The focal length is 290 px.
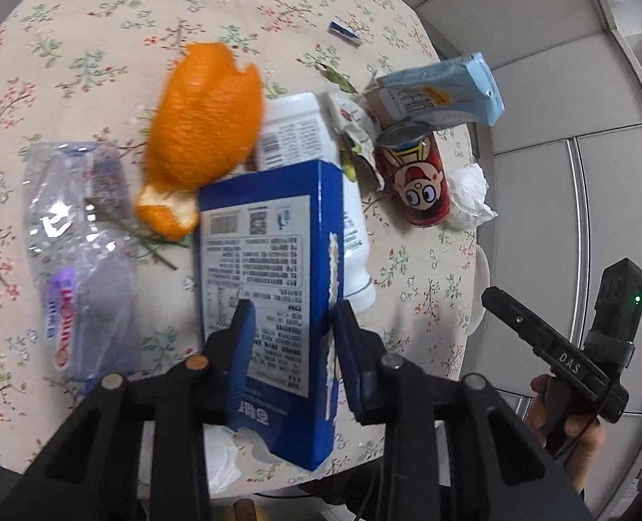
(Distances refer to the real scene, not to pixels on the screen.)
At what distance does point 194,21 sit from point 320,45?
12.3cm

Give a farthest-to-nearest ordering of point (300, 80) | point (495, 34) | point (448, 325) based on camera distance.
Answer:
point (495, 34), point (448, 325), point (300, 80)

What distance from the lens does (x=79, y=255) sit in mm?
130

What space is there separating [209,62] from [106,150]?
8.8 cm

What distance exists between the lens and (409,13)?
31.4 centimetres

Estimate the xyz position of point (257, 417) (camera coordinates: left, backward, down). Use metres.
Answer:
(0.033, -0.141, 0.090)

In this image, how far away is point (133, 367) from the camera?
149mm

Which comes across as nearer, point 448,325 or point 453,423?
point 453,423

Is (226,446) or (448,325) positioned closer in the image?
(226,446)

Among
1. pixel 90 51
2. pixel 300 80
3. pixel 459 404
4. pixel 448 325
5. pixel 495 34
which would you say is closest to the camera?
pixel 459 404

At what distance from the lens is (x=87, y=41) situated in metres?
0.109

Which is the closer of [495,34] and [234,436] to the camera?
[234,436]

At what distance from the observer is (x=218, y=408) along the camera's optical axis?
0.211 ft

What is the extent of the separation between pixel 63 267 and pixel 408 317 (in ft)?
0.979

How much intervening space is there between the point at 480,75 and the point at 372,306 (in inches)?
8.12

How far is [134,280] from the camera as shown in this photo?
0.494 ft

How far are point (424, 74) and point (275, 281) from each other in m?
0.174

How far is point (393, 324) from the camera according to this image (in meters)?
0.270

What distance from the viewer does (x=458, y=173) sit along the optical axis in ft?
0.907

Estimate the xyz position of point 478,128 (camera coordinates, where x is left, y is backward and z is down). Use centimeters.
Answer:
(-60.6, -87.1, -47.4)

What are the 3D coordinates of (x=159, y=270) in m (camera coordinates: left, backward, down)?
(0.101, -0.159, 0.008)

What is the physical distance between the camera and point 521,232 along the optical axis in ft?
2.238

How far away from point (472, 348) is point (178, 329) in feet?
2.770
